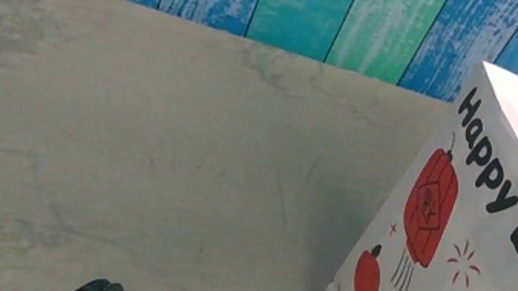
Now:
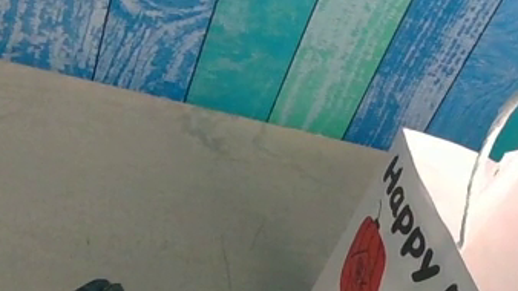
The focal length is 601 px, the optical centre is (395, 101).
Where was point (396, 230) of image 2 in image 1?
[471, 161]
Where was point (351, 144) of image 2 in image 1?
[406, 90]
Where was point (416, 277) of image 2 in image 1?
[490, 208]
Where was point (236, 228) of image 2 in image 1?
[292, 162]
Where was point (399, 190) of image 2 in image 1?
[476, 122]
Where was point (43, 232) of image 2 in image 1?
[110, 149]
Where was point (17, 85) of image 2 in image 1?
[87, 8]
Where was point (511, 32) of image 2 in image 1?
out of view
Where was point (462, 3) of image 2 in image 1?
out of view
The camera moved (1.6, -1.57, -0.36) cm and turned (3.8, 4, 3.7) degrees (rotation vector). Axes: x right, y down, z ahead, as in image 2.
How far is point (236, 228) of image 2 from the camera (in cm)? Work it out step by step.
In image 1: (292, 162)
Lens distortion: small
With the camera's turn undone = (292, 162) rotated by (-3.8, -4, -3.7) degrees = (253, 212)
Disparity in x = 253 − 236 = 17 px
Pixels from centre = 253 − 395 = -142 px
Depth = (focal length × move right − pixels from centre × move ahead) / disparity = (601 × 1.6 − (-142) × (-0.36)) / 17 = (961.6 − 51.12) / 17 = 910.48 / 17 = 53.6 cm
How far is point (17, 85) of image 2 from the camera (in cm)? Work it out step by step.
In image 1: (87, 8)
Lens distortion: small
With the camera's turn undone = (87, 8) rotated by (-3.8, -4, -3.7) degrees = (30, 68)
Disparity in y = 68 − 85 = -17 px
Pixels from centre = 68 − 101 = -33 px
Depth = (focal length × move down − pixels from centre × move ahead) / disparity = (601 × (-1.57) − (-33) × (-0.36)) / (-17) = (-943.57 − 11.88) / (-17) = -955.45 / (-17) = 56.2 cm
